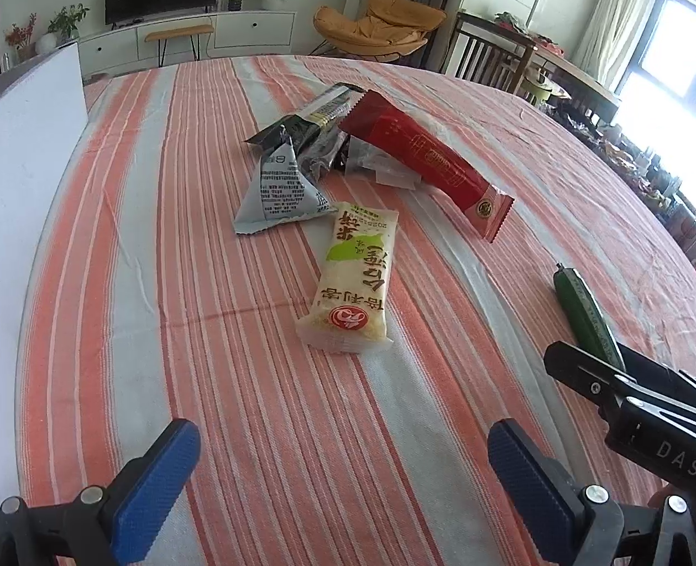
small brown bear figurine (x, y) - Small brown bear figurine not found.
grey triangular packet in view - Yep.
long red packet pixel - (426, 159)
